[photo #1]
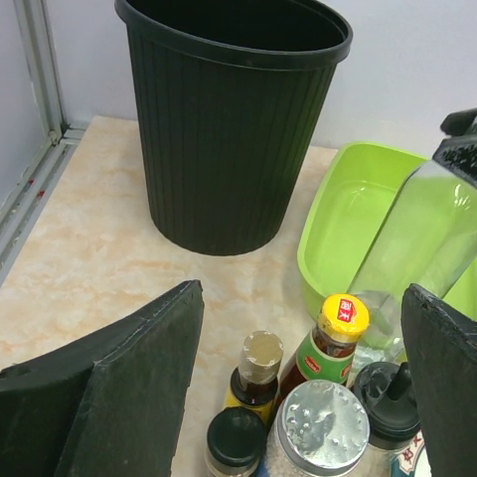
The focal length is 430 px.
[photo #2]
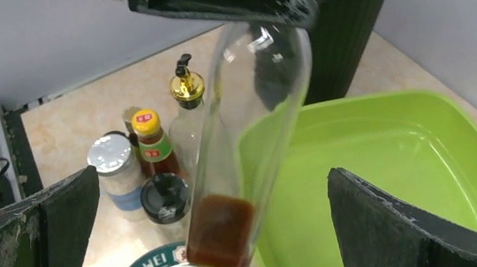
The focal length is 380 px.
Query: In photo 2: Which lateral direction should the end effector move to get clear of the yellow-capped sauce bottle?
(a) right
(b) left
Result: (a) right
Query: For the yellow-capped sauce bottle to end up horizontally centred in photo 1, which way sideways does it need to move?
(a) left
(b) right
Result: (a) left
